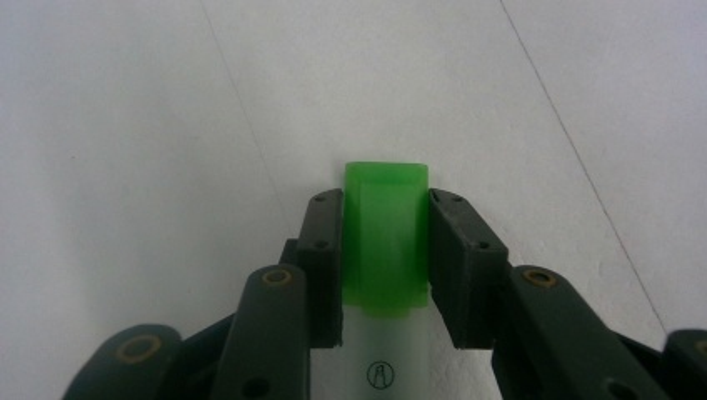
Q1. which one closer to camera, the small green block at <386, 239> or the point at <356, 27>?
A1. It looks like the small green block at <386, 239> is nearer.

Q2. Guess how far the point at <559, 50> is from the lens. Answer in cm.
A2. Estimated at 11.7 cm.

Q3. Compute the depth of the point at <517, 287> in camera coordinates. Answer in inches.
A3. Approximately 2.6 in.

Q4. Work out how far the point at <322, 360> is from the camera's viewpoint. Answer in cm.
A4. The depth is 10.6 cm.

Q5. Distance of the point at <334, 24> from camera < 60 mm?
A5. no

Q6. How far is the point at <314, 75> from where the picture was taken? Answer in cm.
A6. The depth is 11.6 cm.

